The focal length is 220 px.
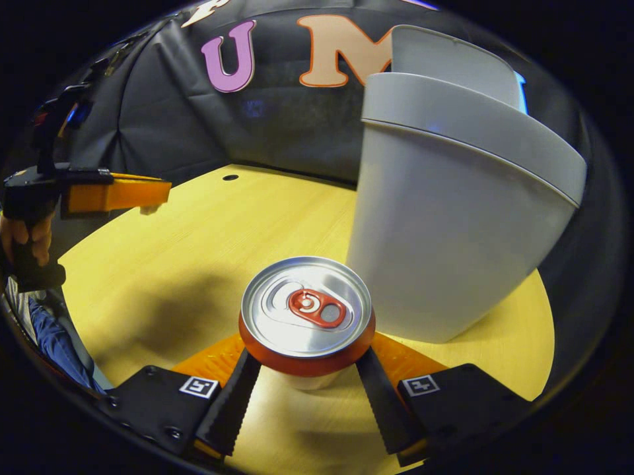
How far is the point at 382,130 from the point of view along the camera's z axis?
0.392 ft

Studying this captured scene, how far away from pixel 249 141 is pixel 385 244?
593 millimetres

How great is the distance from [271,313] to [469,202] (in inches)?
5.51

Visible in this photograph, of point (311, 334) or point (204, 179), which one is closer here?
point (311, 334)

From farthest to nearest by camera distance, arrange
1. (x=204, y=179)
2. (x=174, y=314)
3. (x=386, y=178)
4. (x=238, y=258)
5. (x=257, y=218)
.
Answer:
(x=204, y=179)
(x=257, y=218)
(x=238, y=258)
(x=174, y=314)
(x=386, y=178)

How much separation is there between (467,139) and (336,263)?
0.114m

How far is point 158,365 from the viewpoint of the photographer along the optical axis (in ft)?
0.521

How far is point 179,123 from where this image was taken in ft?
1.709

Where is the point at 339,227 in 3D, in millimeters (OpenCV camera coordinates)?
(46, -22, 428)

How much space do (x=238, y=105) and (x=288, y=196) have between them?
1.168 feet

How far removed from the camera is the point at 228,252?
34.3 centimetres

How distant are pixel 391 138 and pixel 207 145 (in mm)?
733

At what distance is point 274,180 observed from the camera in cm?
61.0

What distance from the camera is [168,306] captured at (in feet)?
0.777

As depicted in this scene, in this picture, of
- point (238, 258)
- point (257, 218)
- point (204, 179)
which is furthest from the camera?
point (204, 179)

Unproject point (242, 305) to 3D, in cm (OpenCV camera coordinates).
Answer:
(-3.4, 3.6, 8.9)

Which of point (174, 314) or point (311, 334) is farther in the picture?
point (174, 314)

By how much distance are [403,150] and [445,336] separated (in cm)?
25.1

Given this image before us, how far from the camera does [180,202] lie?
483mm

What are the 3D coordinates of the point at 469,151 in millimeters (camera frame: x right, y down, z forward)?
(91, -59, 91)

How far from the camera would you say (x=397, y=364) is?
0.281 ft

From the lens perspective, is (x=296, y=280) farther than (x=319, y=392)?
No

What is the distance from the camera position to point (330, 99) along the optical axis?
1.334 ft
